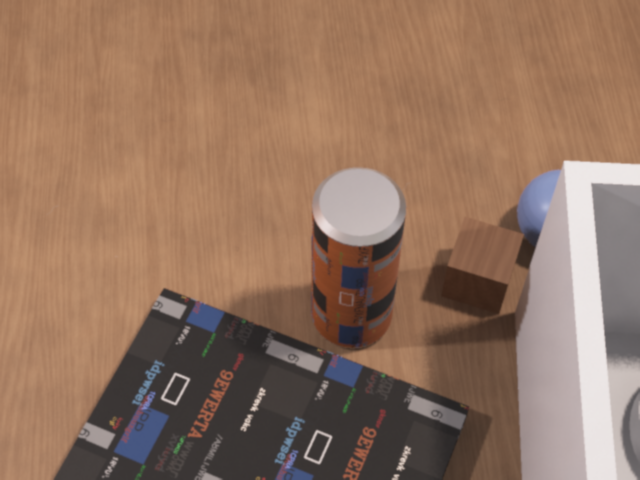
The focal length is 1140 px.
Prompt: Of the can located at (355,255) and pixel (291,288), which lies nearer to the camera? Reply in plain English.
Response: Of the can located at (355,255) and pixel (291,288), the one in front from the camera's view is the can located at (355,255).

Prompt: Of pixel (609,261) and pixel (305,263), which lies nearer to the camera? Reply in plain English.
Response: Of pixel (609,261) and pixel (305,263), the one in front from the camera's view is pixel (609,261).

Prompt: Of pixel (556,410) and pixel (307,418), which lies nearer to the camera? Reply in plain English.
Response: Of pixel (556,410) and pixel (307,418), the one in front from the camera's view is pixel (556,410).

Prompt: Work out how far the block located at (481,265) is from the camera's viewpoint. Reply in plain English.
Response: The block located at (481,265) is at a depth of 28.6 inches.

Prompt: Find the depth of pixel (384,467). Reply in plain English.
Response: Seen from the camera, pixel (384,467) lies at a depth of 26.7 inches.

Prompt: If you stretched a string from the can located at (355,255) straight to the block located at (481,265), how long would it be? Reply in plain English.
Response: The actual distance between the can located at (355,255) and the block located at (481,265) is close to 4.8 inches.

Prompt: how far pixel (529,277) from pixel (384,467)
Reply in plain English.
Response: As the crow flies, pixel (529,277) to pixel (384,467) is 5.8 inches.

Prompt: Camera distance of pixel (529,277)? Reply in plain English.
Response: Pixel (529,277) has a depth from the camera of 27.7 inches.

